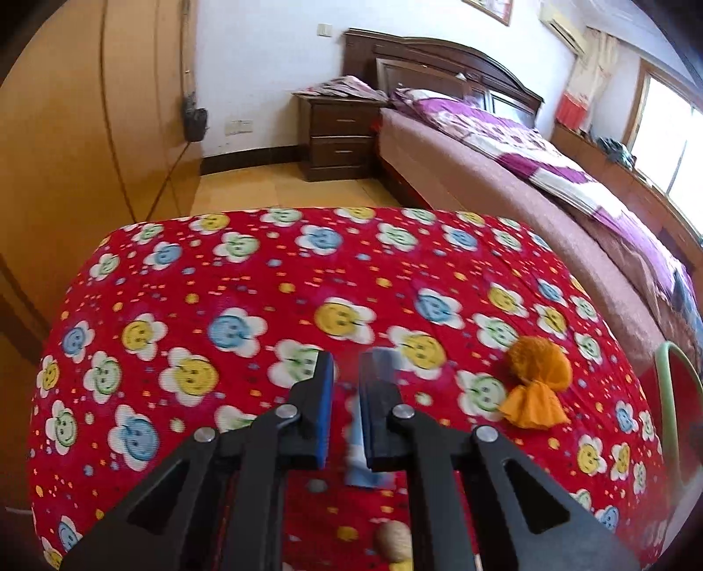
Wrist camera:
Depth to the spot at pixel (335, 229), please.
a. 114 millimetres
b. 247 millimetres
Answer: b
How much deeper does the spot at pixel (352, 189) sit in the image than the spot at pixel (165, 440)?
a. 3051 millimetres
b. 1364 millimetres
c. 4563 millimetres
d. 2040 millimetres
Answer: b
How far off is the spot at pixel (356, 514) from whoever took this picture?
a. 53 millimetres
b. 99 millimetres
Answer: b
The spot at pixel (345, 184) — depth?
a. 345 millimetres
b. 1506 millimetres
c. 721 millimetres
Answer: b
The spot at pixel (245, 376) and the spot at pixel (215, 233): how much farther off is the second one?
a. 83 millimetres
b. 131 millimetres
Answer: a
